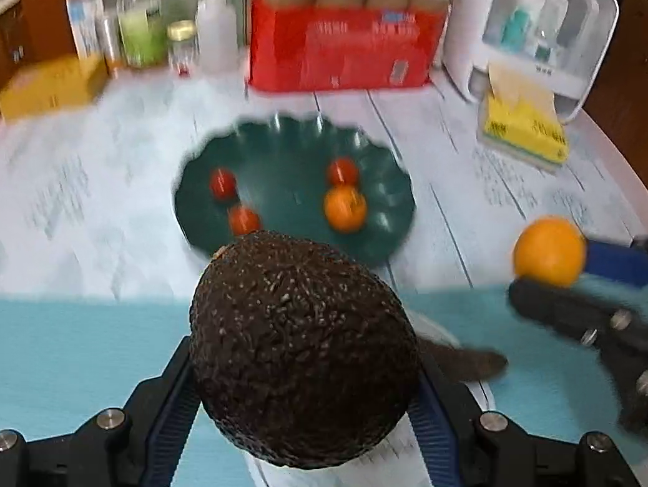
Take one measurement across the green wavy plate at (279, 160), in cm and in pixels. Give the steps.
Physical size ≈ 23.9 cm
Edges: (180, 179), (412, 196)
Size in pixels = sqrt((412 - 180)^2 + (196 - 179)^2) = 233 px
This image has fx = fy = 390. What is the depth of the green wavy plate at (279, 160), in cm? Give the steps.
Depth = focal length * physical size / size in pixels = 390 * 23.9 / 233 = 40.0 cm
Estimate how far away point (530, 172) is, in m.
0.460
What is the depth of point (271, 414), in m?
0.075
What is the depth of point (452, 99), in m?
0.557
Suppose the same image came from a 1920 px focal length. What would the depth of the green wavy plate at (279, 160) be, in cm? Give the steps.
Depth = focal length * physical size / size in pixels = 1920 * 23.9 / 233 = 196.9 cm
